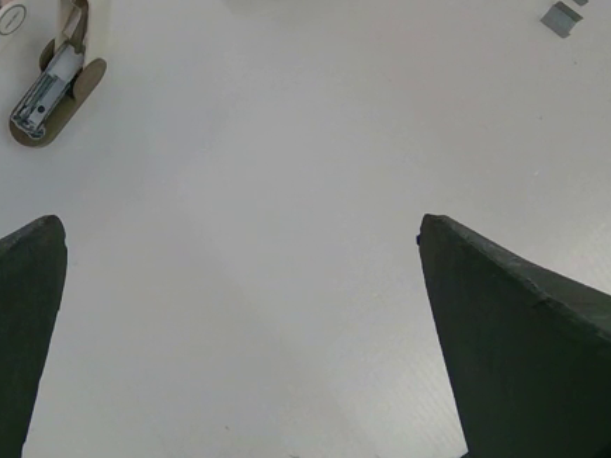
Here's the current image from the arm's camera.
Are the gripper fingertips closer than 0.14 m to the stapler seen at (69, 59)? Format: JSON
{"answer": false}
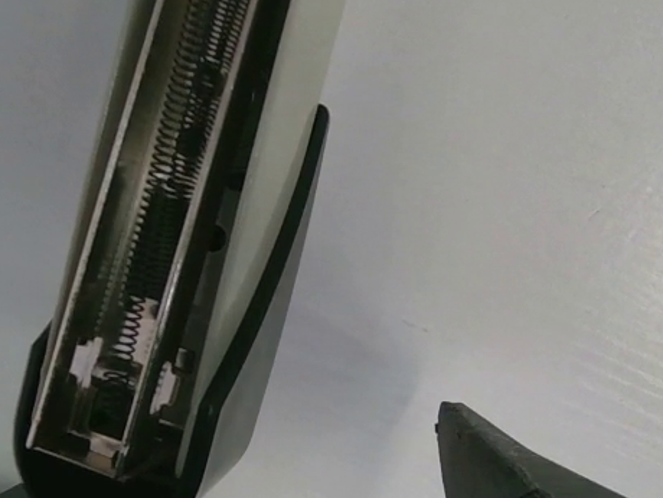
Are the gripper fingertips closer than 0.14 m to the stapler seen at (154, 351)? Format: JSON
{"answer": true}
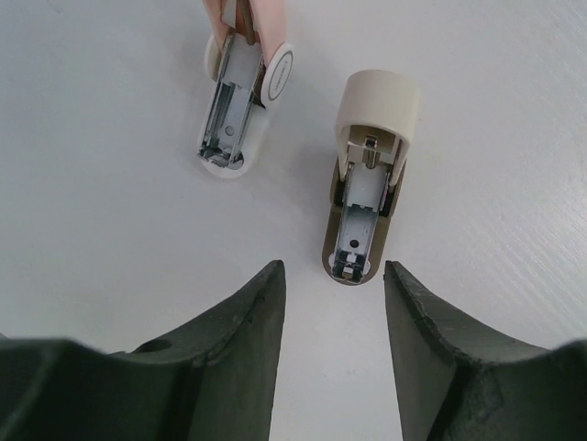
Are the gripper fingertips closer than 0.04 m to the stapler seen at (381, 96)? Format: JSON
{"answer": false}
